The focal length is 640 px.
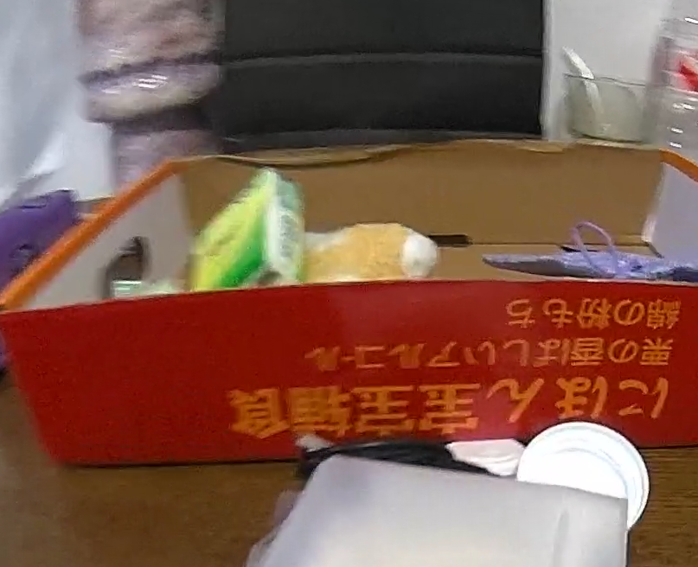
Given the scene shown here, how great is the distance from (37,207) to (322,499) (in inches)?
11.55

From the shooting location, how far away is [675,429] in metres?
0.21

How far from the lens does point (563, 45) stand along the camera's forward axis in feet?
1.79

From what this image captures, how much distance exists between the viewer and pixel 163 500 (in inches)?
8.56

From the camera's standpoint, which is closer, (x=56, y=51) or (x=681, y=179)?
(x=681, y=179)

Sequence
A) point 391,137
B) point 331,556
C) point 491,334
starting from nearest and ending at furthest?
point 331,556 → point 491,334 → point 391,137

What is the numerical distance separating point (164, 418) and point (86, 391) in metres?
0.03

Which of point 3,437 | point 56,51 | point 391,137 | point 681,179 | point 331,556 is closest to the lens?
point 331,556

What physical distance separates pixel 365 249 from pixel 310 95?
0.901ft

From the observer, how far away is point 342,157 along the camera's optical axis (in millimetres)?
404

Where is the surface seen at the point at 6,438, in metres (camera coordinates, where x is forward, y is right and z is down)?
(0.265, -0.162, 0.062)

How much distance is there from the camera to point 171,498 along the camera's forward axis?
0.716 feet

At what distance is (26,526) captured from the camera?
21.0 cm

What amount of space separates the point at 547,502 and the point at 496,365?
0.07 metres

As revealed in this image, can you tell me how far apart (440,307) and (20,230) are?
0.864 feet

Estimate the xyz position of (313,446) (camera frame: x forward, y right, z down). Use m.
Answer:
(0.208, -0.012, 0.053)

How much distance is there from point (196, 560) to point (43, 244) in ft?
0.81

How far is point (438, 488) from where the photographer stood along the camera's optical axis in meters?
0.15

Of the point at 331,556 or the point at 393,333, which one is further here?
the point at 393,333

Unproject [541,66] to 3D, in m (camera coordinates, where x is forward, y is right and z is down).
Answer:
(0.447, 0.135, -0.167)

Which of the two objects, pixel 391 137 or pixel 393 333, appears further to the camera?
pixel 391 137

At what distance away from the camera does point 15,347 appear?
0.695ft

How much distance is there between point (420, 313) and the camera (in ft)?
0.65
